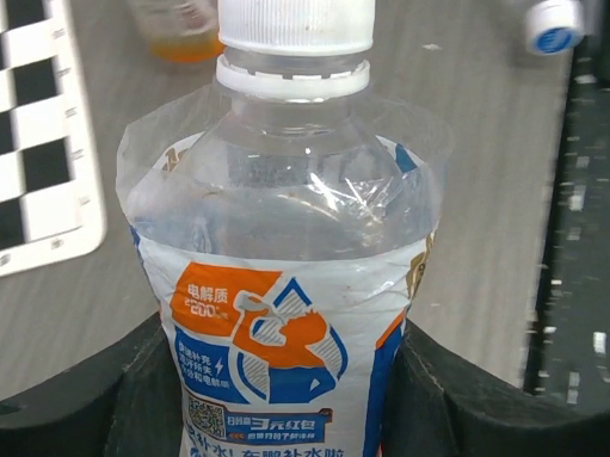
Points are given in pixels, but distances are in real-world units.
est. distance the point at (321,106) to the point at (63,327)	29.4 centimeters.
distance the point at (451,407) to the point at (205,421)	5.8 centimeters.
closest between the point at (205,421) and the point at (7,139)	The point at (205,421).
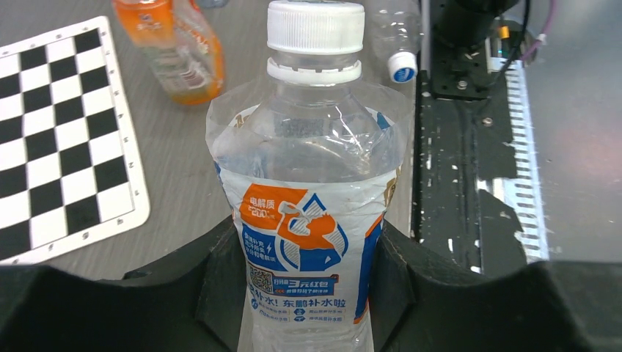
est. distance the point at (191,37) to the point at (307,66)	29.6 centimeters.
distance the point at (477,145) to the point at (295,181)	33.9 centimeters.
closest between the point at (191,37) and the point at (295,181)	The point at (295,181).
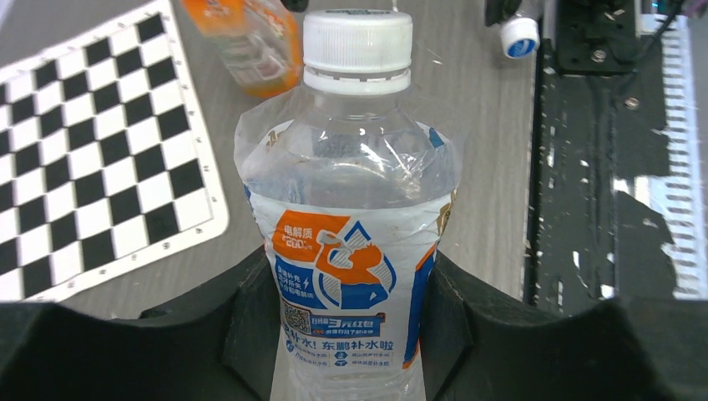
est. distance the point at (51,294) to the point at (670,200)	59.9 centimeters.
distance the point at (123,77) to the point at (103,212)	17.2 centimeters.
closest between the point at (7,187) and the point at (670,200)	The point at (670,200).
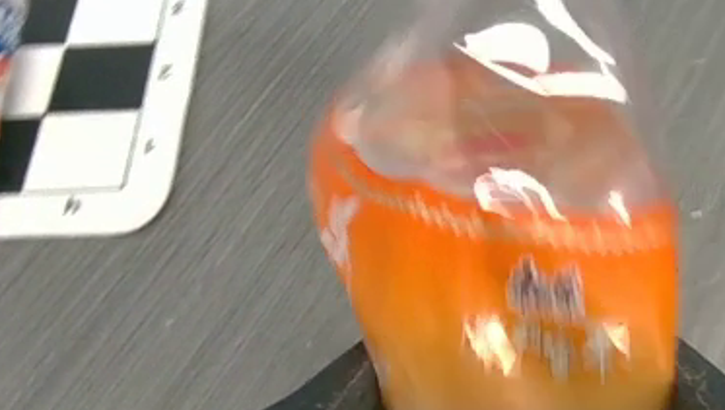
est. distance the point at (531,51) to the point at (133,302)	22.1 centimeters.
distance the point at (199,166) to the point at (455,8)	22.5 centimeters.
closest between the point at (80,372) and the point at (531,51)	The point at (531,51).
